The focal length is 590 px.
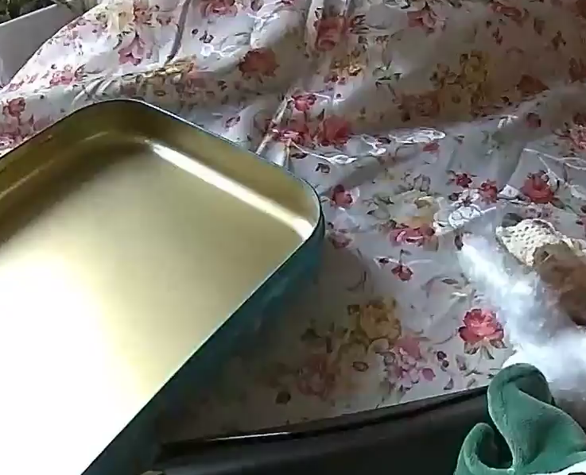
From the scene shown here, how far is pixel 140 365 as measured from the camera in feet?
0.922

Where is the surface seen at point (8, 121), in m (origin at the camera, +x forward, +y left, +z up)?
(0.417, 0.219, 0.095)

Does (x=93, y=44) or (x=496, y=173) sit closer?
(x=496, y=173)

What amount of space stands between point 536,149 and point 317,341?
211 mm

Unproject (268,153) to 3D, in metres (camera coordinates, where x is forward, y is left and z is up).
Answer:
(0.382, 0.016, 0.054)

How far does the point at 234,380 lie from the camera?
29.0 cm

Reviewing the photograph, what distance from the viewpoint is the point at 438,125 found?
0.408 metres

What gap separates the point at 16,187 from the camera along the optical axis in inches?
14.37

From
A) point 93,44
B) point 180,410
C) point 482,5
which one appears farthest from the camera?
point 93,44

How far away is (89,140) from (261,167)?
14.2 centimetres

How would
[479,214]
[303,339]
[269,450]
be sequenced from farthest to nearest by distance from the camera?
1. [479,214]
2. [303,339]
3. [269,450]

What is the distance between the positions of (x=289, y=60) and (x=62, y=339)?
0.780 ft

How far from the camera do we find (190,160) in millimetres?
381

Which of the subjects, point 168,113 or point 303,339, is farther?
point 168,113

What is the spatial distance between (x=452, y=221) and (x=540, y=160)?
3.53 inches

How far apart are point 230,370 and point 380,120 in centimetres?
20.7

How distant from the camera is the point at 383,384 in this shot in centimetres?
28.9

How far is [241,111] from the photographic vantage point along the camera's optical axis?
1.341ft

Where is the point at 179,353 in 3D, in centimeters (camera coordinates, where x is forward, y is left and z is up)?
(28.6, 5.7, -5.5)

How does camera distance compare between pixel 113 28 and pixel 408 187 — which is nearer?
pixel 408 187

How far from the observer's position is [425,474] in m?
0.211

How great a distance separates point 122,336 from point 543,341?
0.203 metres

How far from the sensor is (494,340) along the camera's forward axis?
0.300 meters
